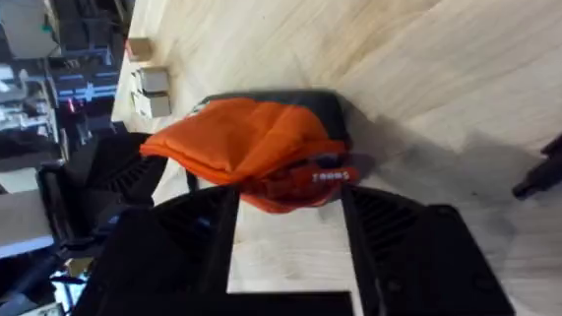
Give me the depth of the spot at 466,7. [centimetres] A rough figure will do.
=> I'd estimate 16 cm.
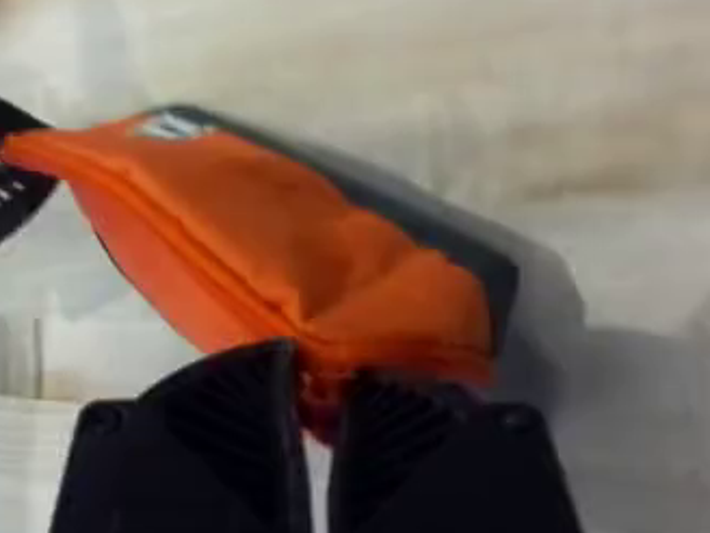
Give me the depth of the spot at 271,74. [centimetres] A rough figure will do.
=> I'd estimate 36 cm.
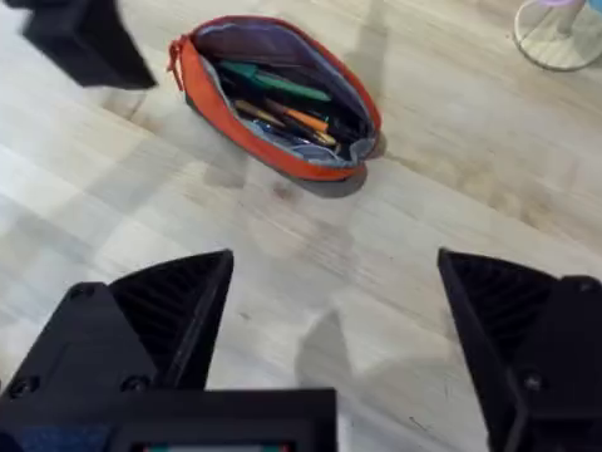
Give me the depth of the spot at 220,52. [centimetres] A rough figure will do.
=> I'd estimate 47 cm.
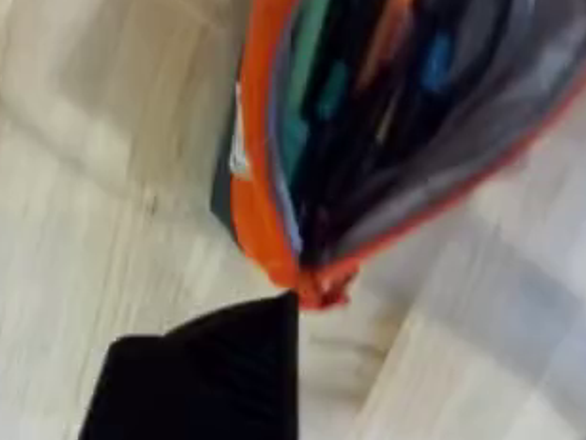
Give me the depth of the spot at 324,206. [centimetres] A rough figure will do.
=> I'd estimate 28 cm.
